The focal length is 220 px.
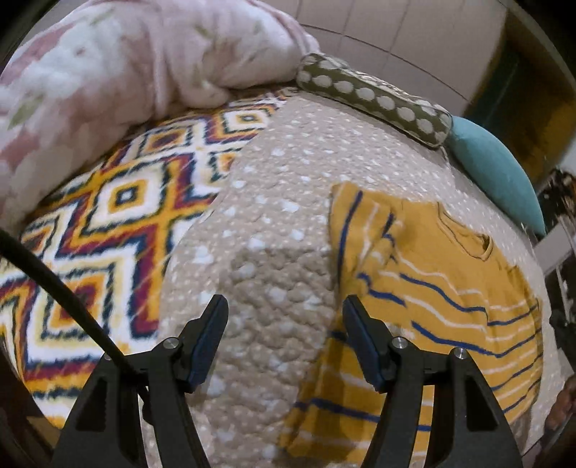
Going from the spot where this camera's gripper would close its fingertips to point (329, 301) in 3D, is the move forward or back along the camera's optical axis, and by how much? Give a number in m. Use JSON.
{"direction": "forward", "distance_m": 0.035}

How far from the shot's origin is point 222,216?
190mm

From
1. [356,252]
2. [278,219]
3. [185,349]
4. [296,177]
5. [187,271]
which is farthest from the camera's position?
[296,177]

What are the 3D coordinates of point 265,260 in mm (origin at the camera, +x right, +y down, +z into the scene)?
(-16, 14, 174)

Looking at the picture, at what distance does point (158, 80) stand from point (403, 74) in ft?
6.445

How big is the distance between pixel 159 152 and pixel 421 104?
0.529 meters

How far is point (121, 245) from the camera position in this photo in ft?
0.517

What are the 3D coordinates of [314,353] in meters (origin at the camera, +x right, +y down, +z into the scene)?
(0.020, 0.077, 0.139)

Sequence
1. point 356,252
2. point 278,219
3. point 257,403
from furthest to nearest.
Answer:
1. point 278,219
2. point 356,252
3. point 257,403

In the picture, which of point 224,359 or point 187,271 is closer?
point 224,359

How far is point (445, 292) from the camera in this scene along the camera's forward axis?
6.25 inches

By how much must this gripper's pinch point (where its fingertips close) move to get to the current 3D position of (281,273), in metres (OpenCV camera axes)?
(-0.003, -0.011, 0.040)

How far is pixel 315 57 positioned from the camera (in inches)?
14.95

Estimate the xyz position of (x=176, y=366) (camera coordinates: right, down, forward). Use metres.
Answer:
(-0.040, 0.045, 0.064)

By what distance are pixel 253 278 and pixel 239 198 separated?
3.21 inches

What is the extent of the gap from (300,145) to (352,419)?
30.6 cm

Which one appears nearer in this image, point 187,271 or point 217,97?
point 187,271

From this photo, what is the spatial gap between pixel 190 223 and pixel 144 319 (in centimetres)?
9.2

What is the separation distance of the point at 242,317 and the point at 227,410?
6.6 centimetres

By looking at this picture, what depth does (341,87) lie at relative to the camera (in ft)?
1.321

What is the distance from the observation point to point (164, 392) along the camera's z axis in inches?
1.94

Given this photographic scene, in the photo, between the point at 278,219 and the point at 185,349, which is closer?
the point at 185,349

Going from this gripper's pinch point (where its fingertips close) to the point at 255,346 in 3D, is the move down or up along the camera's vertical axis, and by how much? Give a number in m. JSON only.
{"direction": "down", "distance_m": 0.034}

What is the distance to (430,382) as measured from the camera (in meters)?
0.060

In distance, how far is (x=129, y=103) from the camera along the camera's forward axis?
194mm

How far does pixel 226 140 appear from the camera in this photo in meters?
0.266

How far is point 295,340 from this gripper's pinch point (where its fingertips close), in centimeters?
3.6
